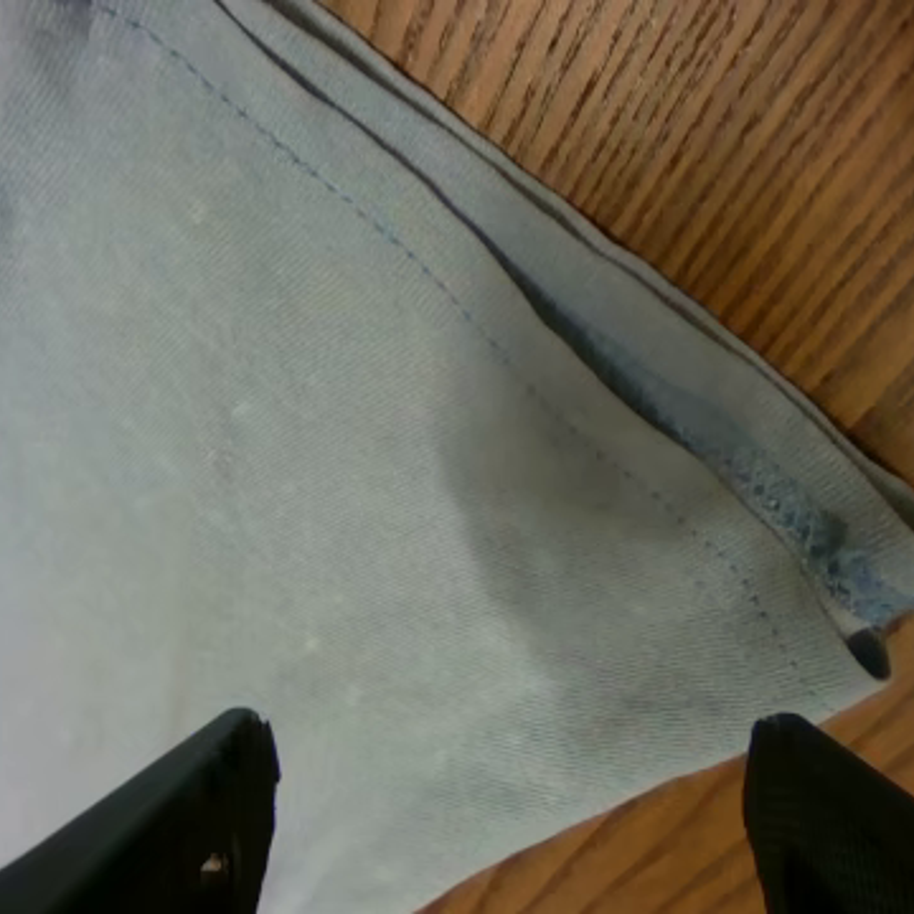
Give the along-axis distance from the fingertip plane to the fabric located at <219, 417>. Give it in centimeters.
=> 6.2 centimeters
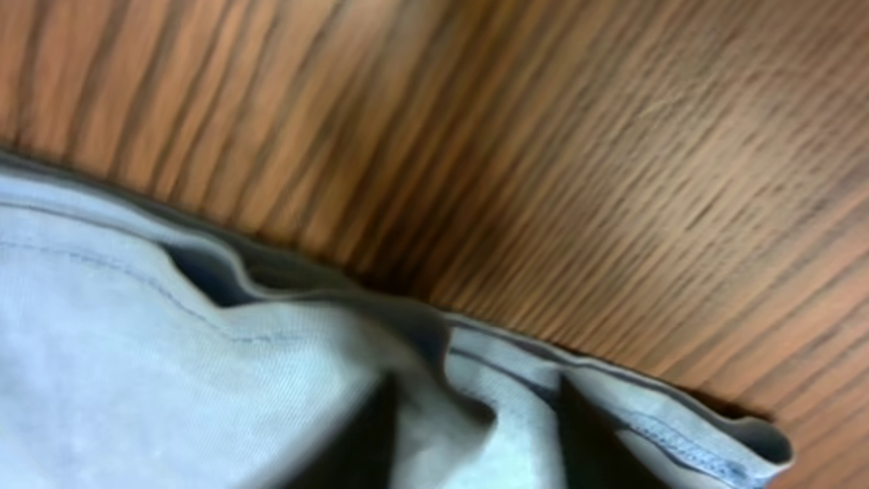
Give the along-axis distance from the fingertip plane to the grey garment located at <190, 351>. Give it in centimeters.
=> 1.7 centimeters
